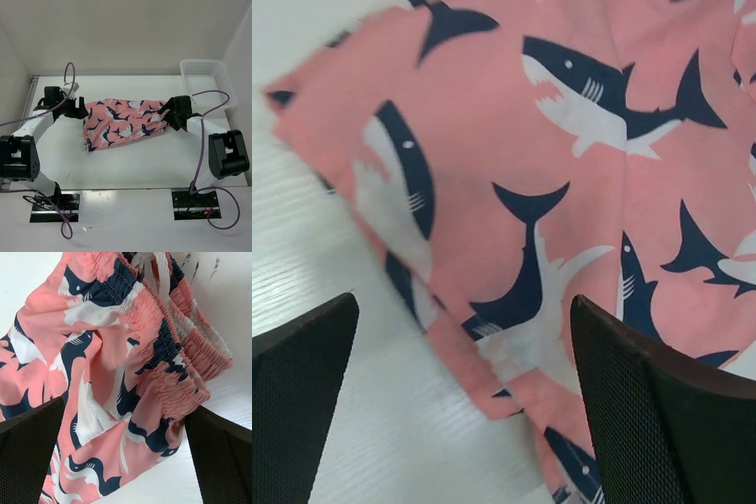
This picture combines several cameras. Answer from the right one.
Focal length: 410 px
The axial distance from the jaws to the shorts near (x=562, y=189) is 9.9 cm.
